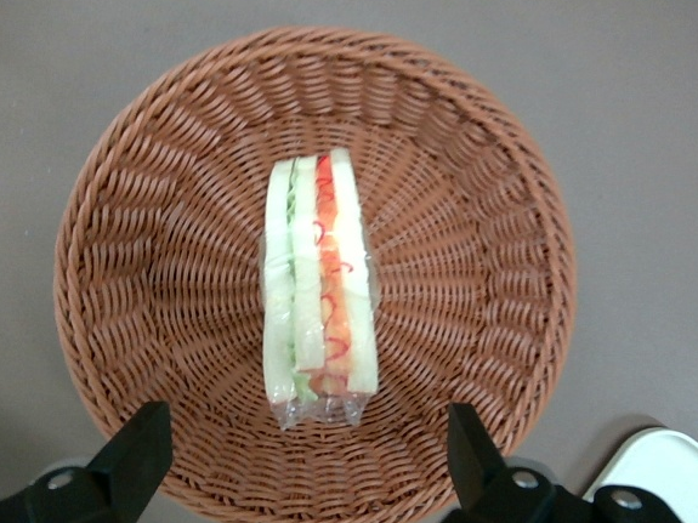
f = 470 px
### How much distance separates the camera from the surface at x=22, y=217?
Looks like 30.5cm.

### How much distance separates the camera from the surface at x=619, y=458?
Looks like 33.5cm.

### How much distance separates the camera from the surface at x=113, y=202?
Looks like 26.6cm.

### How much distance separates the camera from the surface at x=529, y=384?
Looks like 27.3cm.

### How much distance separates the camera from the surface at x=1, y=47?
Looks like 29.5cm.

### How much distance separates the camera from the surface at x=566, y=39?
Looks like 31.4cm.

